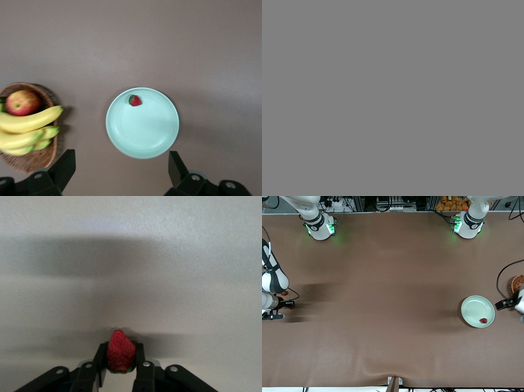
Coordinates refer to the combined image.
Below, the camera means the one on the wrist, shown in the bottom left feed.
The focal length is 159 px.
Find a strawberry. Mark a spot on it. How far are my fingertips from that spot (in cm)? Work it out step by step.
Where the fingertips would meet: at (121, 352), depth: about 16.4 cm
Strawberry: at (121, 350), depth: about 13.7 cm
Forward = object depth - fingertip depth = 13.7 - 16.4 = -2.7 cm
Right of the fingertips: about 0.2 cm
Down from the fingertips: about -1.2 cm
Distance = sqrt(forward^2 + right^2 + down^2) = sqrt((-2.7)^2 + 0.2^2 + (-1.2)^2) = 3.0 cm
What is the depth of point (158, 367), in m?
0.12
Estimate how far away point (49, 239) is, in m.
0.13
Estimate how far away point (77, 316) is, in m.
0.15
